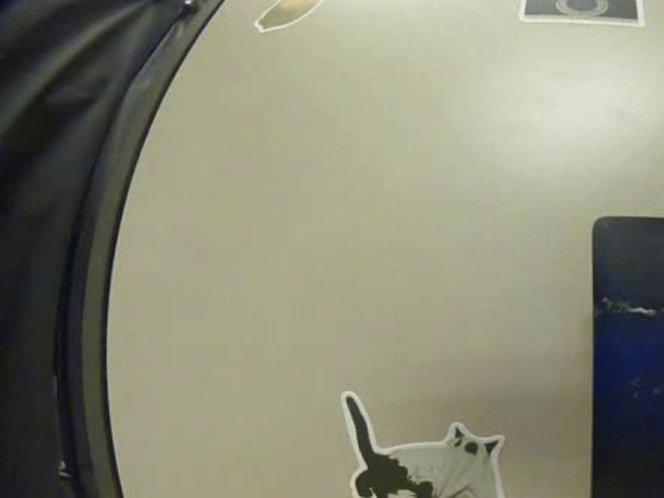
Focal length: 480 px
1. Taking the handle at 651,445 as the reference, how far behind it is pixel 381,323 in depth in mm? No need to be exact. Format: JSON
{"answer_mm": 79}
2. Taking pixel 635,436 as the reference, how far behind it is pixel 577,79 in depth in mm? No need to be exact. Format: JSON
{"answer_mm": 74}
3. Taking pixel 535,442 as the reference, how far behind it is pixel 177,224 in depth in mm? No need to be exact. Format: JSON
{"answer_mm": 95}
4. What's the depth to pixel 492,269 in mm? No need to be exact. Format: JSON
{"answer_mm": 142}
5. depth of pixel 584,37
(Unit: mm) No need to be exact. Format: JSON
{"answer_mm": 157}
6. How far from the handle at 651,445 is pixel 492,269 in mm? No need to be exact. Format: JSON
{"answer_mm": 80}
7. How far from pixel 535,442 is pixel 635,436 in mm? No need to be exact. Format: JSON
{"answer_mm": 47}
